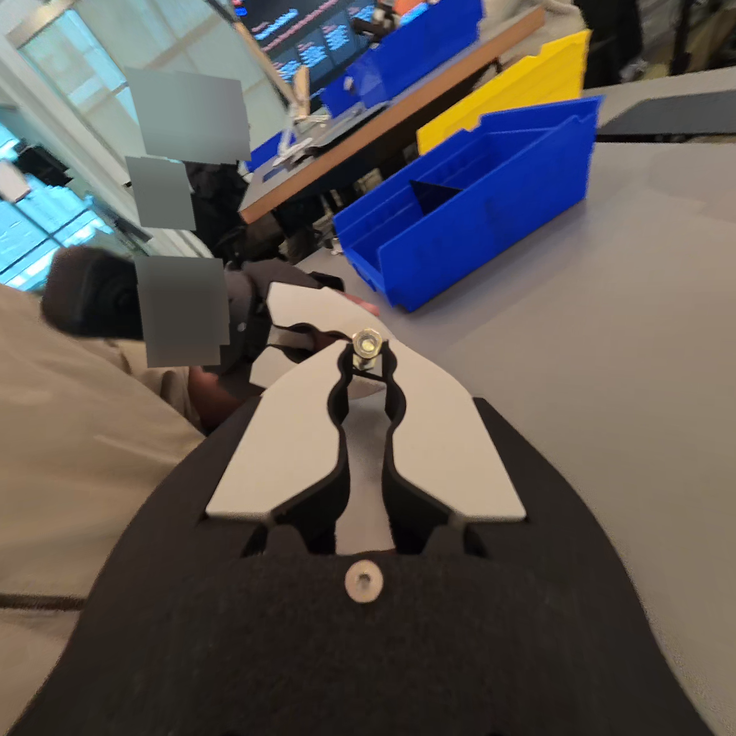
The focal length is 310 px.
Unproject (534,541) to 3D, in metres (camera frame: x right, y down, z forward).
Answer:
(0.032, 0.033, 0.059)

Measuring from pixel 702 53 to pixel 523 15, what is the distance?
2239 mm

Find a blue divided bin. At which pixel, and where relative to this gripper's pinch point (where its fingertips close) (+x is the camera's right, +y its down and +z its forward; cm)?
[478,223], offset (12.7, -15.6, 20.9)

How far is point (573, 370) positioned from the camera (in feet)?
0.818

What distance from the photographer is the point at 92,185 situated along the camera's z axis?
3.629 metres

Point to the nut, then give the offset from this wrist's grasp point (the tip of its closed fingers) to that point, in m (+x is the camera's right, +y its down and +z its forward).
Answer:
(367,343), offset (0.000, -0.001, -0.006)

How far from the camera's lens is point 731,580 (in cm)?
14.5

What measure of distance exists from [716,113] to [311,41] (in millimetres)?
3789

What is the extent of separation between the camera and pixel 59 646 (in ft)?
0.563

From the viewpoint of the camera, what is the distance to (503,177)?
1.077ft

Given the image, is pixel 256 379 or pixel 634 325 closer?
pixel 256 379

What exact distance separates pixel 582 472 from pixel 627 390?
0.072 meters

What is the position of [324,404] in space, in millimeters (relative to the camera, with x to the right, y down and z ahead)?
(-13, 11, 91)

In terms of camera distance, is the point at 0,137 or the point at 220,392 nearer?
the point at 220,392

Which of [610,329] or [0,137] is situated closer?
[610,329]

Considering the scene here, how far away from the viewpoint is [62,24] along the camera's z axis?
317.9cm

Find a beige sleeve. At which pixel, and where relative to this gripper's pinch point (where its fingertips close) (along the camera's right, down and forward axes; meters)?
[79, 437], offset (-0.230, 0.065, 0.103)

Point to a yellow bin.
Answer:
(518,87)

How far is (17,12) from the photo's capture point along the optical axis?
2.926 m

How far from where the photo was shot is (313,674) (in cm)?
4.0

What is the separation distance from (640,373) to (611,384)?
0.068ft
